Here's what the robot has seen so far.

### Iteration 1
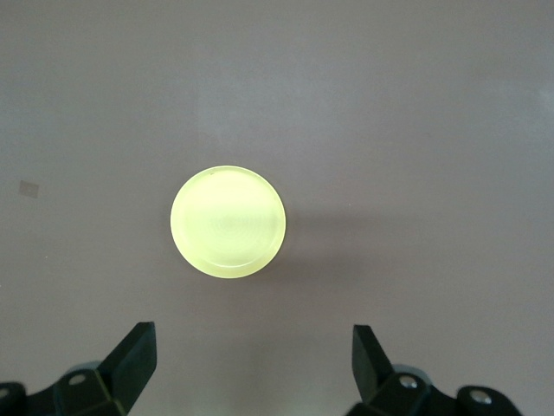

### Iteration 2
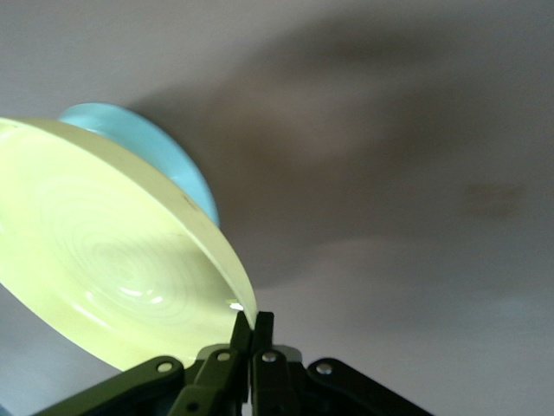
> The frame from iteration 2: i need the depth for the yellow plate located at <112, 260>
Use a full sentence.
Measured from the camera, the yellow plate located at <112, 260> is 18.2 centimetres away.
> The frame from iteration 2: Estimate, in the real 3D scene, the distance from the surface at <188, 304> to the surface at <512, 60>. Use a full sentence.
The vector from the surface at <188, 304> to the surface at <512, 60> has a length of 20.8 centimetres.
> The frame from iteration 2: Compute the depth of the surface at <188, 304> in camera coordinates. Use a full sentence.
The surface at <188, 304> sits 18.3 centimetres from the camera.
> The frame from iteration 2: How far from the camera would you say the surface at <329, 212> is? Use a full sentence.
The surface at <329, 212> appears at a camera distance of 24.8 centimetres.
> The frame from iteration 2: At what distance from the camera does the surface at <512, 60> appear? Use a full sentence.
From where the picture was taken, the surface at <512, 60> is about 16.4 centimetres away.
